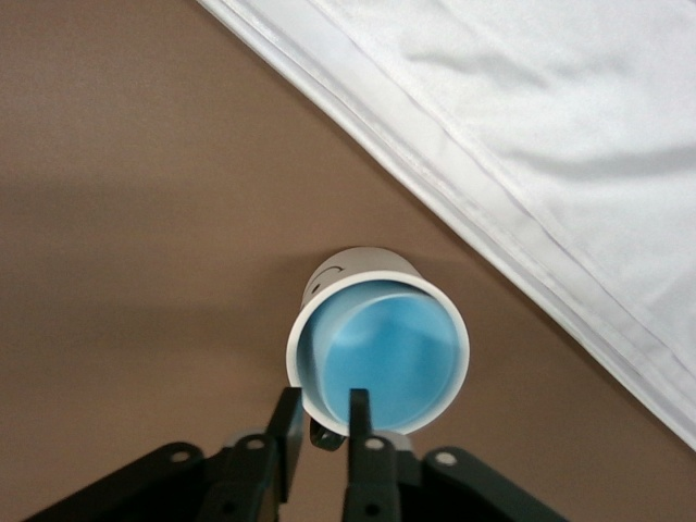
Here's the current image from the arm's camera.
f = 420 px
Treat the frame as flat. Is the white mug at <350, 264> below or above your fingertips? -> above
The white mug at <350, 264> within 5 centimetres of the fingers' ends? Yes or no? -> no
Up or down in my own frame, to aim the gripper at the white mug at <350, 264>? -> up
